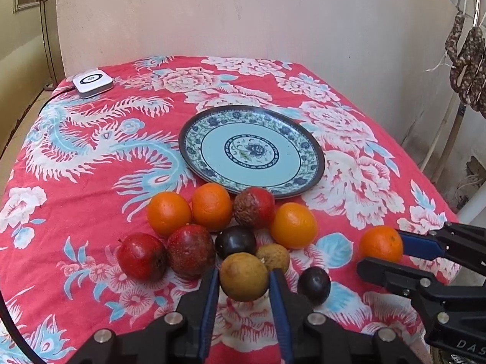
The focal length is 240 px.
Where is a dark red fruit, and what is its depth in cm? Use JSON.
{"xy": [141, 255], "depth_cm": 12.7}
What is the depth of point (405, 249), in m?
0.145
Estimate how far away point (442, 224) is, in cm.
23.1
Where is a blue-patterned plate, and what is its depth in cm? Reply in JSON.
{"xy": [239, 148], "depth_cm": 23.5}
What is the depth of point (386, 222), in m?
0.212
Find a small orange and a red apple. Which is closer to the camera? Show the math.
Small orange: at (294, 226), depth ≈ 16.0 cm
Red apple: at (190, 248), depth ≈ 13.5 cm
Comparison: 13.5 < 16.0
Answer: red apple
